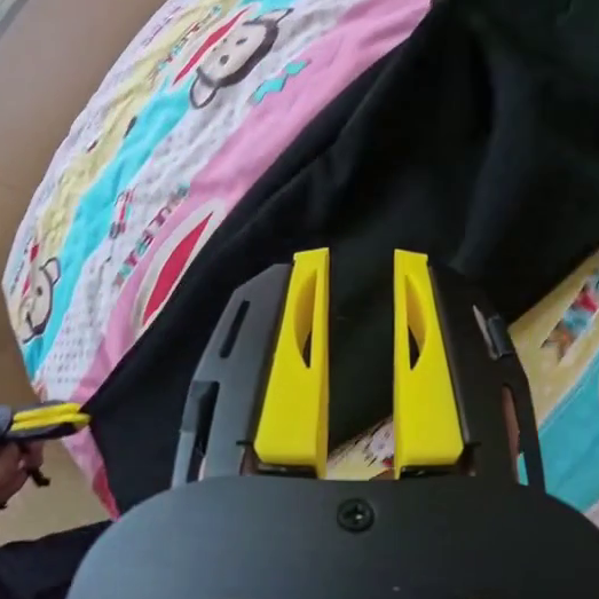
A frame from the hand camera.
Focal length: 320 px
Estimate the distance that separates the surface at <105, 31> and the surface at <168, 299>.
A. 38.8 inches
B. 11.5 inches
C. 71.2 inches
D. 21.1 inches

A.

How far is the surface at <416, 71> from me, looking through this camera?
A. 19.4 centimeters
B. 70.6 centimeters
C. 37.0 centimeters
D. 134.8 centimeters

A.

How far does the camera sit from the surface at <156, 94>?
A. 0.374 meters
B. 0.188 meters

A.

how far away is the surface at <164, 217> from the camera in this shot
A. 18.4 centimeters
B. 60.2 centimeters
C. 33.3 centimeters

C.

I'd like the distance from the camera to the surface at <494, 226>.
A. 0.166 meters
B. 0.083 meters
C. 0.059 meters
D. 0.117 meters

A.

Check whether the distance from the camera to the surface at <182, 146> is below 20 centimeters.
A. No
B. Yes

A.

